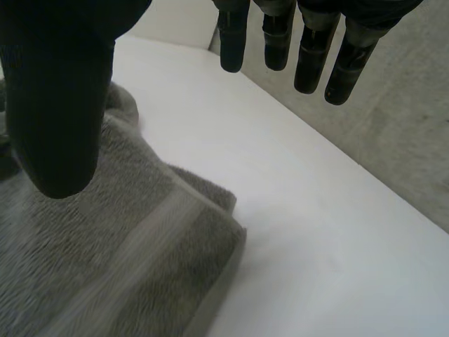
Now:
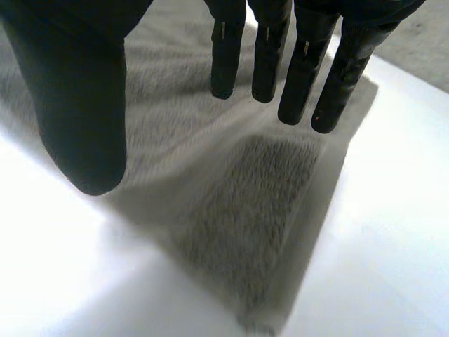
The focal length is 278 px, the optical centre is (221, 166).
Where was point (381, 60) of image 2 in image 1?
[409, 208]
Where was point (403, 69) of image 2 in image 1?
[433, 221]
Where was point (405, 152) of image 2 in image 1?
out of view
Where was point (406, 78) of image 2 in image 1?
[436, 236]
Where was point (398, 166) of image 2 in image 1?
out of view
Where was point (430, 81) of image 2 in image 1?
out of view
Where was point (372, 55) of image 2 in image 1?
[401, 199]
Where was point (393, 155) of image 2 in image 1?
out of view
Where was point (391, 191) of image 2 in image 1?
out of view
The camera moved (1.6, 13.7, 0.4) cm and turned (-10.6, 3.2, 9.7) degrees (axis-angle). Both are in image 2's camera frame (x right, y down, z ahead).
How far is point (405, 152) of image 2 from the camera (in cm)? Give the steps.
In image 1: out of view, so can't triangulate
Depth ≈ 31.7 cm
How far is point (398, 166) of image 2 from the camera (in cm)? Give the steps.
In image 1: out of view, so can't triangulate
Depth ≈ 29.4 cm
